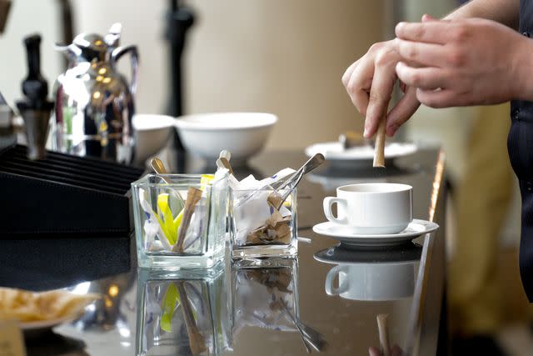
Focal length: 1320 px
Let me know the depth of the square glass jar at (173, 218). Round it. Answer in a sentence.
I'd say 1.5m.
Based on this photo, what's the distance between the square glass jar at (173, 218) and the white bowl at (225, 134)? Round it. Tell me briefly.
Around 0.8m.
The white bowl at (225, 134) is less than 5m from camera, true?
yes
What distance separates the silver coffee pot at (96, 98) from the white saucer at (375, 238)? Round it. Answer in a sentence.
The distance is about 0.6m.
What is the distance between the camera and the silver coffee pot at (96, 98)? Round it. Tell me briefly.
Roughly 2.0m.
